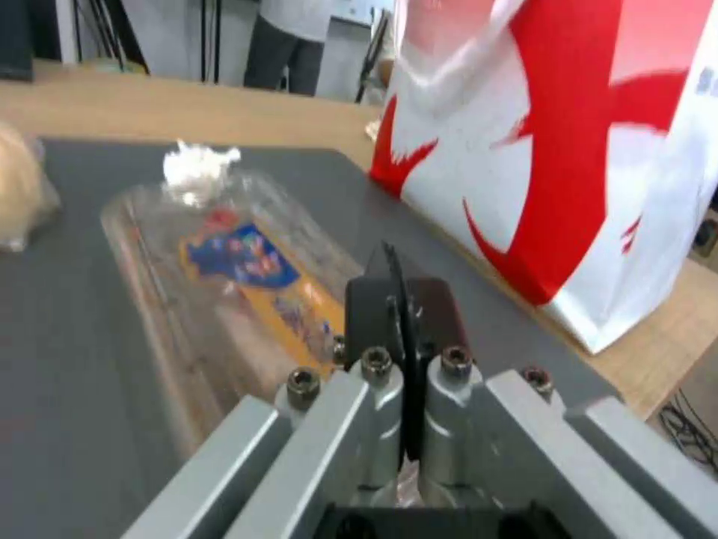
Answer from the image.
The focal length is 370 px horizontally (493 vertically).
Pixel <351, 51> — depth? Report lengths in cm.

322.1

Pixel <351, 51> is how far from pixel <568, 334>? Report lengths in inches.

130.1

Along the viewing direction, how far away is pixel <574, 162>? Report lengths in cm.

24.5

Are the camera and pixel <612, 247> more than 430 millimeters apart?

No.

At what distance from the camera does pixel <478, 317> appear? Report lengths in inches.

11.0

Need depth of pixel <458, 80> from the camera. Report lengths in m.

0.290

